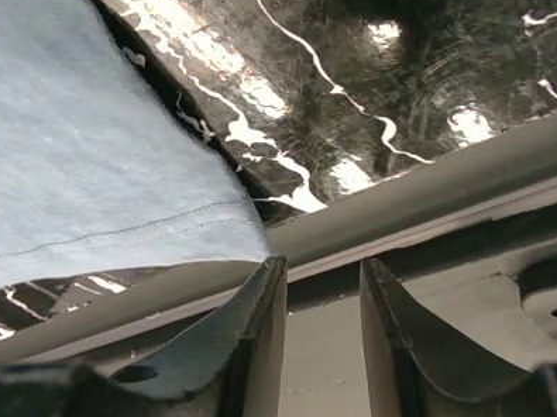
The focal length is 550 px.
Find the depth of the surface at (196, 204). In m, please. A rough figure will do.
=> About 0.17 m.
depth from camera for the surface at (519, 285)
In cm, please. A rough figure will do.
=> About 17 cm.
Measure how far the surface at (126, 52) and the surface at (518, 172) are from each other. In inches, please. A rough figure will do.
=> About 4 in.
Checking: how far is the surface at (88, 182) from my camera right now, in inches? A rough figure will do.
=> About 7 in.
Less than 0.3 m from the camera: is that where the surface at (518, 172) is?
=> Yep.
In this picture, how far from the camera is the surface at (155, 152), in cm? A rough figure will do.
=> About 15 cm.
